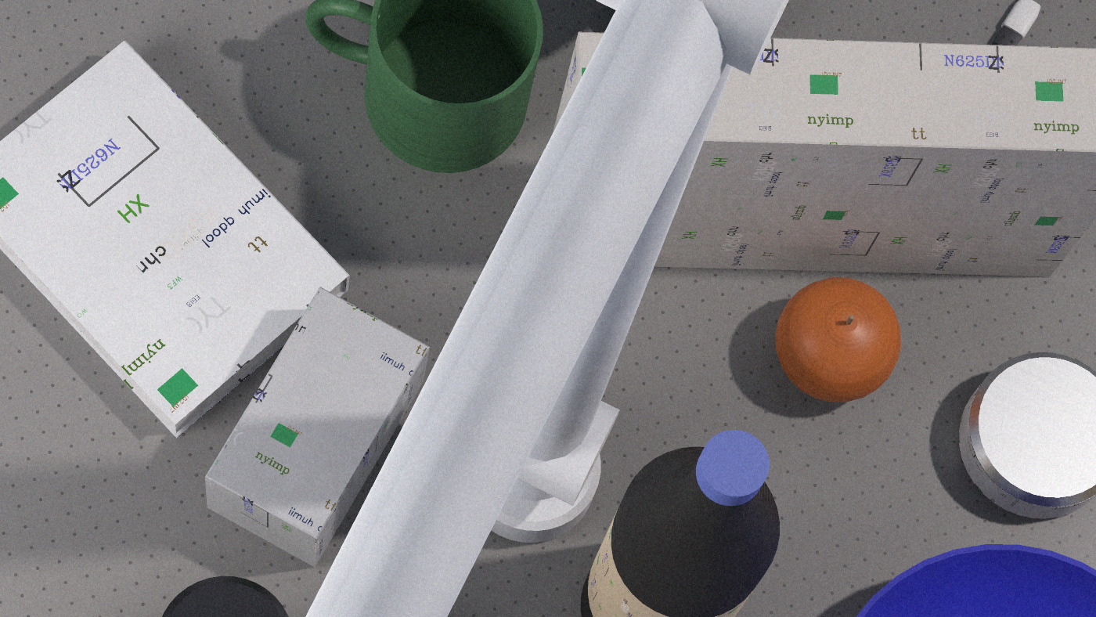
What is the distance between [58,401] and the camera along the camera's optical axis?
64.89 inches

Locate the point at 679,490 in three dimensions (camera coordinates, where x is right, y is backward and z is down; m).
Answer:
(0.059, -1.419, 0.083)

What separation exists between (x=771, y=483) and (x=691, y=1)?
0.66 m

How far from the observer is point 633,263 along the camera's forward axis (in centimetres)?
128.1

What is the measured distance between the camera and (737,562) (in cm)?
143.7

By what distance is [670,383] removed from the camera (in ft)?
5.51

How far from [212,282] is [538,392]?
64.4cm

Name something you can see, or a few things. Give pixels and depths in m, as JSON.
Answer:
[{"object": "book", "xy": [155, 239], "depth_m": 1.651}, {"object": "bottle", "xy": [688, 535], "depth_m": 1.419}]

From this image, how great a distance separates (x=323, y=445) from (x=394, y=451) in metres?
0.56

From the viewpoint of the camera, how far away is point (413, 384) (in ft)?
5.34

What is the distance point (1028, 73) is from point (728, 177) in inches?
6.15

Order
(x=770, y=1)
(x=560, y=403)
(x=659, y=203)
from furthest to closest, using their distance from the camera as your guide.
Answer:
(x=560, y=403) → (x=659, y=203) → (x=770, y=1)

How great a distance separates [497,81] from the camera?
1.72 metres

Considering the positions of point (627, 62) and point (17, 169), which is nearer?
point (627, 62)

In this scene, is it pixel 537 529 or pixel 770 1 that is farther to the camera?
pixel 537 529

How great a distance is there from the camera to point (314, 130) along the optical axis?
170.6 cm

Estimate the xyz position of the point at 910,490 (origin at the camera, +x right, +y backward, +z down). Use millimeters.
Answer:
(194, -1675, 97)

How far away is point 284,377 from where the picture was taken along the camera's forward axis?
159.4cm
